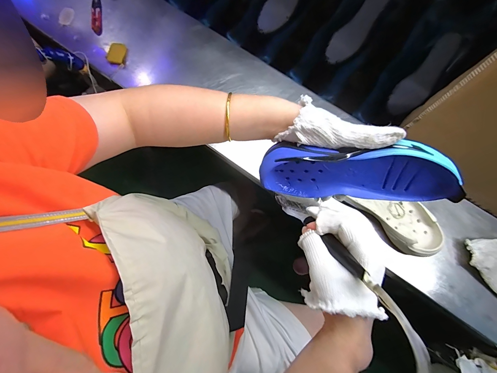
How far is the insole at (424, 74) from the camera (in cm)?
58.1
